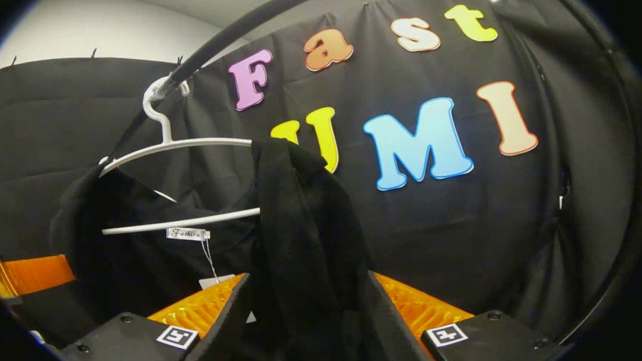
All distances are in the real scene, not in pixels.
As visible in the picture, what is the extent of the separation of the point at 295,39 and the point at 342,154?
0.670m

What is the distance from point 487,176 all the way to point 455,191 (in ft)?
0.409

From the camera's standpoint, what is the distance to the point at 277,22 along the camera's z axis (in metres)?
1.819

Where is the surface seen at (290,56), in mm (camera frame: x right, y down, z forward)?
(-131, -632, 911)

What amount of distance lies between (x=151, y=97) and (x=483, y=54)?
1.003 m

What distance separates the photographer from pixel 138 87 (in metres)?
0.960

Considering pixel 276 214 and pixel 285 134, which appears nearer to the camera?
pixel 276 214

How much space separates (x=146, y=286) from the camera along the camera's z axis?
0.204m

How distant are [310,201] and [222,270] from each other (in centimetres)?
13.9

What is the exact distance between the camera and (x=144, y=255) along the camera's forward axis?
21.4 cm

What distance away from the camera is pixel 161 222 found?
0.740 ft

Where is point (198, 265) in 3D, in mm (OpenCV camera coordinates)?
(-143, 114, 233)

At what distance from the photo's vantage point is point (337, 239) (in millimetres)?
250

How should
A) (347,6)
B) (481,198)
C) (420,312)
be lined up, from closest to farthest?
(420,312)
(481,198)
(347,6)

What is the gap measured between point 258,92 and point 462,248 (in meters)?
1.098

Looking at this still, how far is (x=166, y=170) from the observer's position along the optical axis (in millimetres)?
1075

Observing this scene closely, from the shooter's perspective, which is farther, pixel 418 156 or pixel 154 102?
pixel 418 156

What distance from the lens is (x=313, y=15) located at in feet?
2.843

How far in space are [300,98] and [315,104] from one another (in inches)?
3.11

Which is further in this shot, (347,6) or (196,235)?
(347,6)

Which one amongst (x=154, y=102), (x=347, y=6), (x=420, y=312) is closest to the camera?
(x=420, y=312)

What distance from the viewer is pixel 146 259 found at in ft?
0.704

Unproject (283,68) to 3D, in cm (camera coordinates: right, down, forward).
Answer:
(-16.4, -56.9, 92.7)
